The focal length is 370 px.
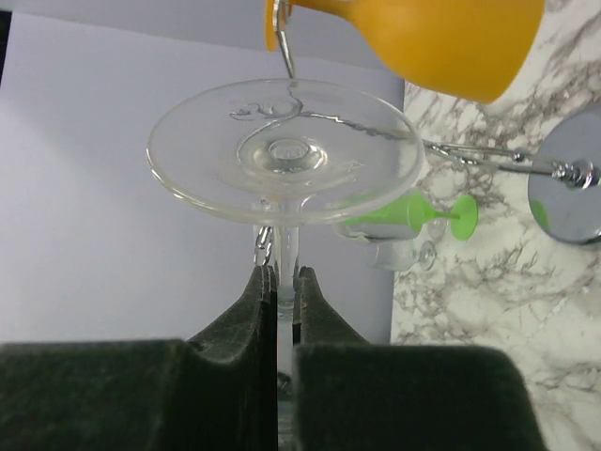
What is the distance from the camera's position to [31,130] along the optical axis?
801 mm

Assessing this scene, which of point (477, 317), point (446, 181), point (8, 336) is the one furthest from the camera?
point (8, 336)

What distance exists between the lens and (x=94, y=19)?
2.734 ft

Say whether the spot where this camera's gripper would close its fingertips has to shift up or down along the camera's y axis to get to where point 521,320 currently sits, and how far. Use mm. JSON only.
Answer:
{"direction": "down", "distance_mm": 95}

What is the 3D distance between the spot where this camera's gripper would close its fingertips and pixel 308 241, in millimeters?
721

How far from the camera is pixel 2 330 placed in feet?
2.44

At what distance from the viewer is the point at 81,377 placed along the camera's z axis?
3.2 centimetres

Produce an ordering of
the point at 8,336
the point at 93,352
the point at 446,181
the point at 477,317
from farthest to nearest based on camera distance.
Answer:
the point at 8,336, the point at 446,181, the point at 477,317, the point at 93,352

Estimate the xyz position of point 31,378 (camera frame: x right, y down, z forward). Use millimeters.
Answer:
(-24, 13, 32)

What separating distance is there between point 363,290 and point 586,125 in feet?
1.93

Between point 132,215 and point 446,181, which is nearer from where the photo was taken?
point 446,181

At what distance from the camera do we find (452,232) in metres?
0.62

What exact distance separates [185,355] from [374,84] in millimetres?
1013

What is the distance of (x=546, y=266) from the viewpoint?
423 millimetres

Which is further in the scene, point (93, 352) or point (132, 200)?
point (132, 200)

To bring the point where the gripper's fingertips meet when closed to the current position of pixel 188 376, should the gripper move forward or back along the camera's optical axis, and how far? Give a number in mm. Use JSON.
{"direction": "back", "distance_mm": 107}

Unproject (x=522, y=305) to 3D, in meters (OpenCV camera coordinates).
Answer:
(0.272, 0.096, 0.452)

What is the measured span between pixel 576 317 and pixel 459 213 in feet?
0.83

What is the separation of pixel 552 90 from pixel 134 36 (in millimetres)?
871

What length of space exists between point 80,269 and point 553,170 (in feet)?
2.80

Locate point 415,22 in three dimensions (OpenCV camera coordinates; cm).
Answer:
(6.7, -12.3, 21.7)

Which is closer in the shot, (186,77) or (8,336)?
(8,336)

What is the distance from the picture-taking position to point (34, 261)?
2.525 feet

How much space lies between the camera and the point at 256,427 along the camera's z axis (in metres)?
0.08

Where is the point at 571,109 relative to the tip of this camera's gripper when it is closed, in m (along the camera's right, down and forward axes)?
(0.309, -0.154, 0.262)

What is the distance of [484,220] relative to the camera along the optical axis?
545 mm

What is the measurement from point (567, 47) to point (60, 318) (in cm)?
97.3
